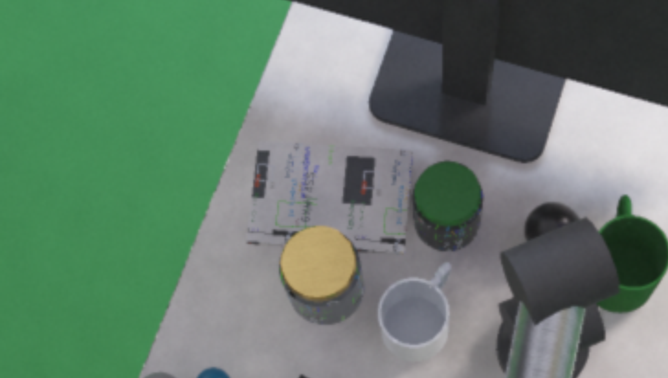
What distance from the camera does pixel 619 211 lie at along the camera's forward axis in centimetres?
150.7

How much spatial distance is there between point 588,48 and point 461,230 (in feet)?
0.791

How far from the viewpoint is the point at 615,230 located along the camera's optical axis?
1.477 meters

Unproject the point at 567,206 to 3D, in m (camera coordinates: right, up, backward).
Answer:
(0.265, -0.020, -1.504)

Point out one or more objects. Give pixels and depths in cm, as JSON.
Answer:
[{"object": "mug", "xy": [634, 257], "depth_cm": 152.7}, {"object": "jar", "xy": [322, 276], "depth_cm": 142.9}]

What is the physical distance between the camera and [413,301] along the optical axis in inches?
60.20

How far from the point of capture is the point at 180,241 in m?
2.245

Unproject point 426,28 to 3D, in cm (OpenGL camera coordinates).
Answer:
(10.5, 18.3, -150.9)

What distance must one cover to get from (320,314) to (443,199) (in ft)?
0.615

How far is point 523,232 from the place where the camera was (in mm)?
1517

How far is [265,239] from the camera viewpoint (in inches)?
61.41

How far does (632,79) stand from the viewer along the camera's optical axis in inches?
57.24

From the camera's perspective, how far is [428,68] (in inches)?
63.52
